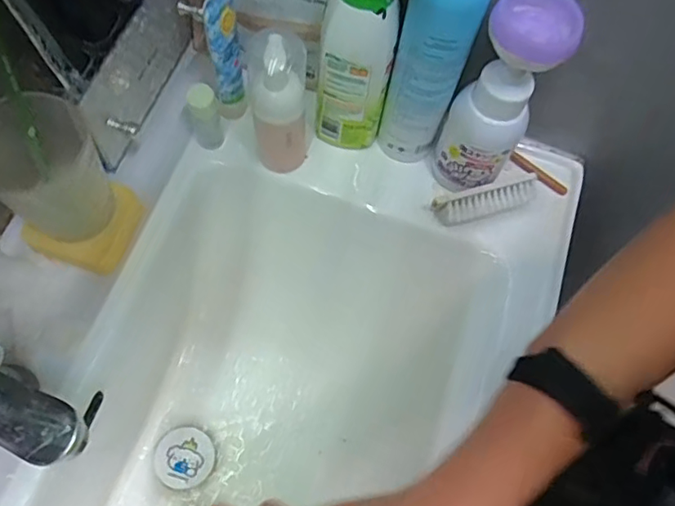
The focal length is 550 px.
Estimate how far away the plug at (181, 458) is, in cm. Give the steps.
Edge pixels: (184, 425), (184, 491)
Actual span ≈ 7.0 cm
Apparent span = 491 − 425 = 66 px
Distance from the camera = focal length × actual span / apparent span = 550 × 7.0 / 66 = 58.3 cm
